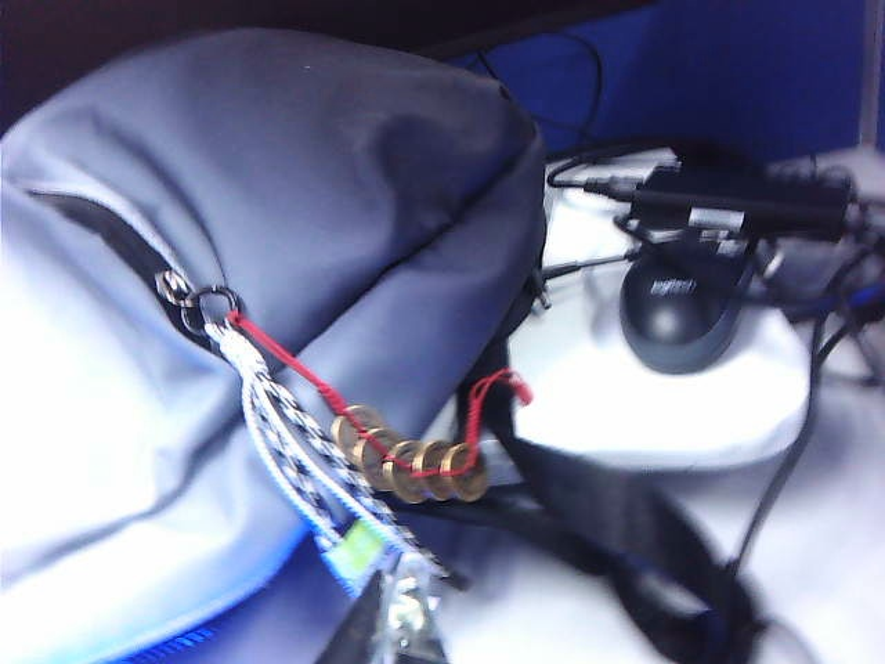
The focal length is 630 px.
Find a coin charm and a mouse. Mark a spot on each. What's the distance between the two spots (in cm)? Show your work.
Coin charm: at (468, 484), depth ~ 26.7 cm
Mouse: at (678, 317), depth ~ 29.7 cm
Difference across the image ~ 12.3 cm
Depth difference = 29.7 - 26.7 = 3.0 cm
Straight-line distance = sqrt(difference across the image**2 + depth difference**2) = sqrt(12.3**2 + 3.0**2) = 12.7 cm
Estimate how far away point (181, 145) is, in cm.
30.1
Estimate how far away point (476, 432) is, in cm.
28.0
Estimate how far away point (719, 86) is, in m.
0.627
